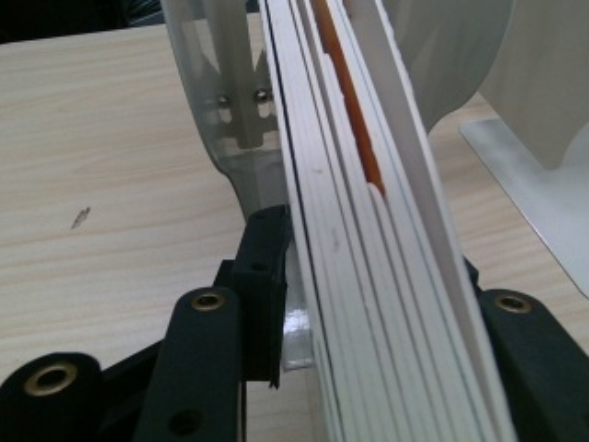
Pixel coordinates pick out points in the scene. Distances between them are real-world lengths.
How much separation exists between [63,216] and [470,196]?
227 mm

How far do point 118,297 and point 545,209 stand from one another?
225 mm

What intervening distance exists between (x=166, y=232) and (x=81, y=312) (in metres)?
0.054

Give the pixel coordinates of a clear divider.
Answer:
[232, 118]

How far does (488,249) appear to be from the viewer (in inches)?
7.85

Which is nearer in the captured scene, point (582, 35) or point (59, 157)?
point (582, 35)

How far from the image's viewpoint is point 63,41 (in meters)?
0.343

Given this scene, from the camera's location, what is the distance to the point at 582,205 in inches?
8.43

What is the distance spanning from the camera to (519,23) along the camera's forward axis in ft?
0.677

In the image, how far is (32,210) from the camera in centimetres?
22.6

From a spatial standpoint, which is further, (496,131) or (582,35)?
(496,131)

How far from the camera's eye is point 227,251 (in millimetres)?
204

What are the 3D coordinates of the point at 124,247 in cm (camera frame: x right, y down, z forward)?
(-8.8, 1.4, 20.8)

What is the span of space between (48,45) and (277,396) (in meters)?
0.349

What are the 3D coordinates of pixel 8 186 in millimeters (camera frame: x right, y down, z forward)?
(-170, -20, 238)

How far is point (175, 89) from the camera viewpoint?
0.967ft

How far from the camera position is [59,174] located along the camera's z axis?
24.4 centimetres

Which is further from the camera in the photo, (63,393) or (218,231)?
(218,231)
